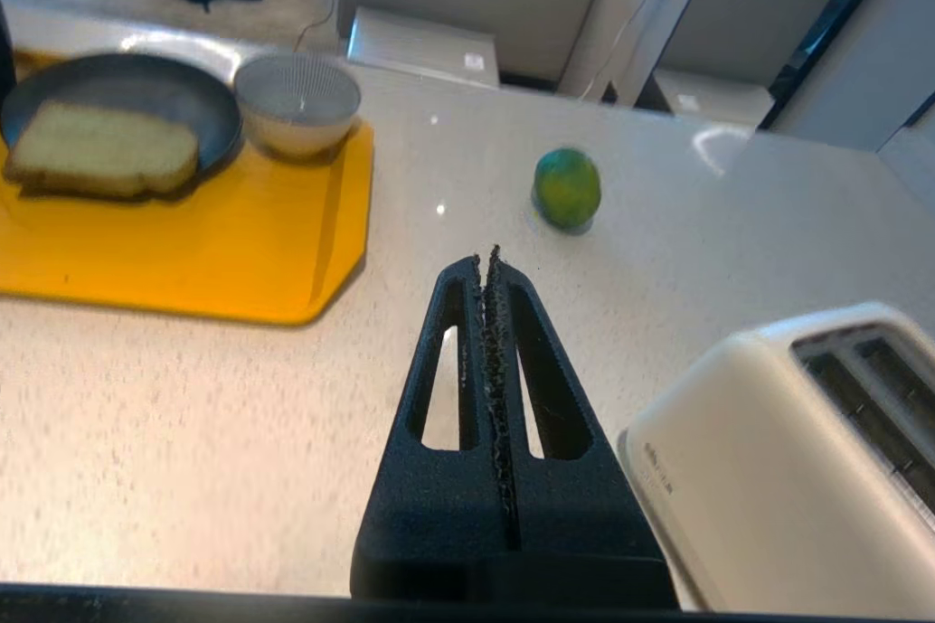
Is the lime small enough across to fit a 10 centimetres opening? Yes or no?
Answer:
Yes
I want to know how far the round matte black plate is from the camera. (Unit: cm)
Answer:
56.2
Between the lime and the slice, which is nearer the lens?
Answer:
slice
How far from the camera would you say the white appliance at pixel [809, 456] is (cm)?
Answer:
28.6
